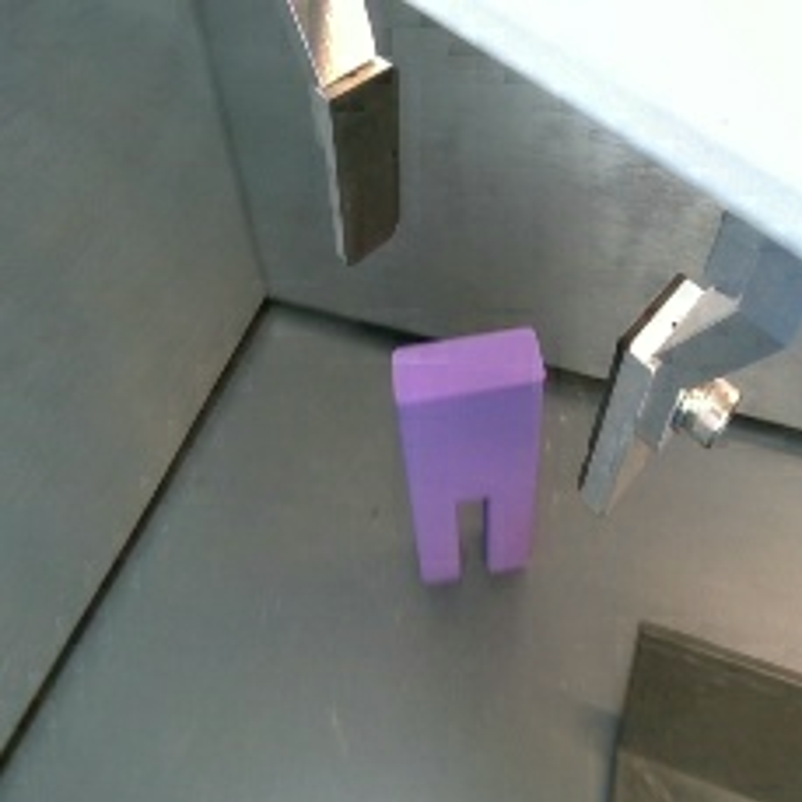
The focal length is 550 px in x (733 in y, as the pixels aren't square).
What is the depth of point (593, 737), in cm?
22.9
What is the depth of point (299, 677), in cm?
24.9
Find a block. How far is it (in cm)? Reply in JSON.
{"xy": [471, 408], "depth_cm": 19.4}
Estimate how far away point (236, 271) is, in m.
0.353
